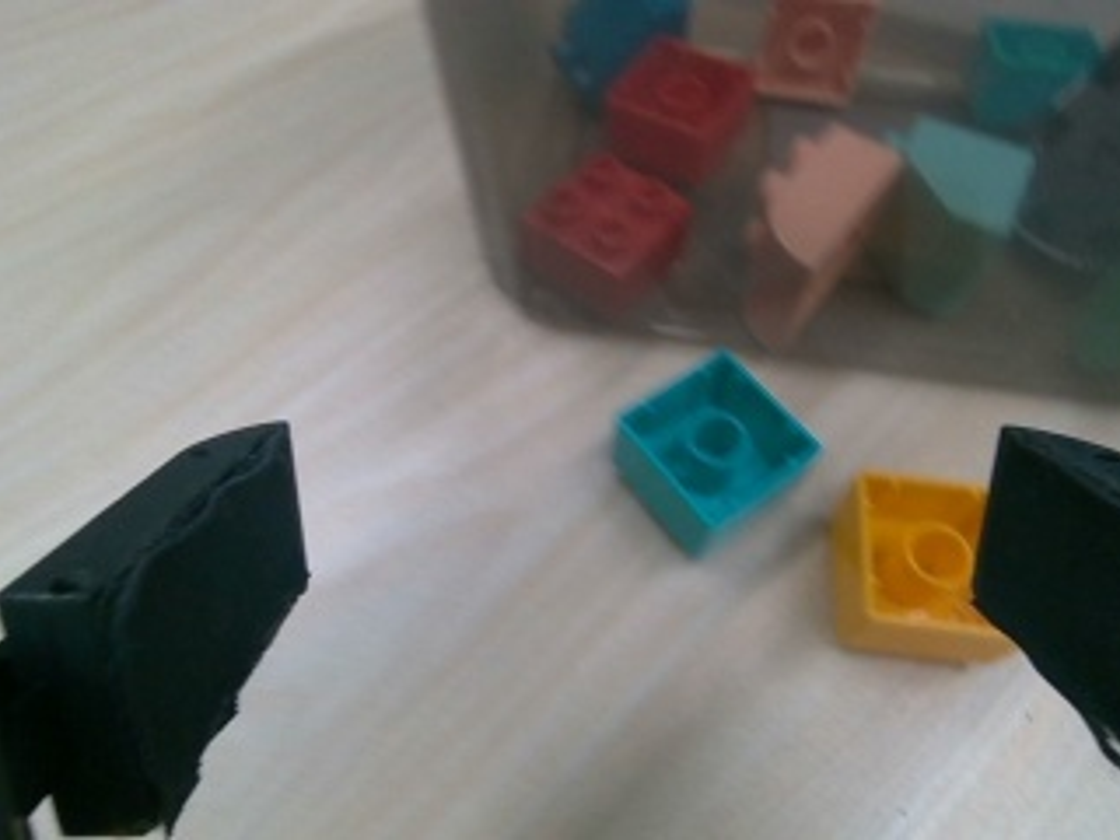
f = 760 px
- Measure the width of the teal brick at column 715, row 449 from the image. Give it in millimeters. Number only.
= 37
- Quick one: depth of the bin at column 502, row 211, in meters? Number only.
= 0.170
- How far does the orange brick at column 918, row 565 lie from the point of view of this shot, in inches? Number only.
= 6.1
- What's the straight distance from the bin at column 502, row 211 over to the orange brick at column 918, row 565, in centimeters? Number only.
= 11.6
